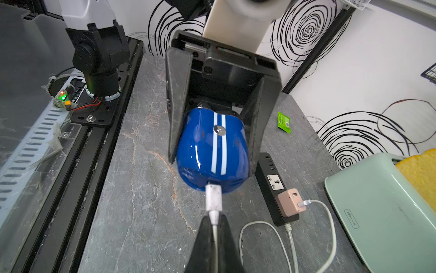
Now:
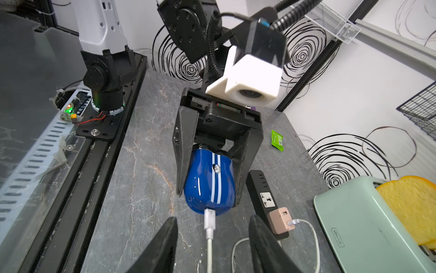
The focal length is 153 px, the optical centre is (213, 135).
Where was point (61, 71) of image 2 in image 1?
[53, 58]
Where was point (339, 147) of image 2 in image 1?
[351, 127]
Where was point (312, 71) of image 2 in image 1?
[320, 47]
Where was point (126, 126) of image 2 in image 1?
[123, 112]
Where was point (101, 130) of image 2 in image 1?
[97, 117]
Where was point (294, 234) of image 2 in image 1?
[304, 216]
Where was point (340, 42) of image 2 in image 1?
[352, 10]
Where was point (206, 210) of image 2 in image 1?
[208, 186]
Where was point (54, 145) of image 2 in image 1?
[48, 133]
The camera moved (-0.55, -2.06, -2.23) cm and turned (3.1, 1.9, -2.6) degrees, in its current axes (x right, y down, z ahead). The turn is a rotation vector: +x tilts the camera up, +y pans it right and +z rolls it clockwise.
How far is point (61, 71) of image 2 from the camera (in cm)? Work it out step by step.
In image 1: (53, 58)
Lens distortion: small, but non-square pixels can throw off triangulation
Depth ≈ 40.3 cm
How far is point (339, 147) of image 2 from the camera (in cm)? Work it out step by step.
In image 1: (351, 127)
Lens distortion: small
With the camera's turn undone = (351, 127) rotated by (-3.1, -1.9, 2.6) degrees = (342, 141)
Disparity in y = 141 - 147 = -6 px, too small to triangulate
Depth ≈ 59.8 cm
